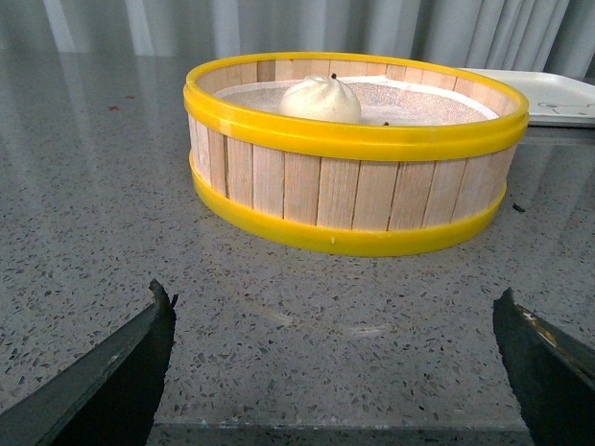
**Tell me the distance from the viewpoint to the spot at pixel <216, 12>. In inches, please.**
27.0 inches

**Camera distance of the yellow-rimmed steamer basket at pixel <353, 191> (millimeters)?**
179 millimeters

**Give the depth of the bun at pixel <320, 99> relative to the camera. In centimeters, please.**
25.1 centimeters

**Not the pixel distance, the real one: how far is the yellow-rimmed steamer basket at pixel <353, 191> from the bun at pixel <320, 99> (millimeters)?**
99 millimeters

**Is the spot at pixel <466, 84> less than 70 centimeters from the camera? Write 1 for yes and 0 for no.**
1

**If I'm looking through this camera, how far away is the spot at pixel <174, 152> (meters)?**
0.306 meters

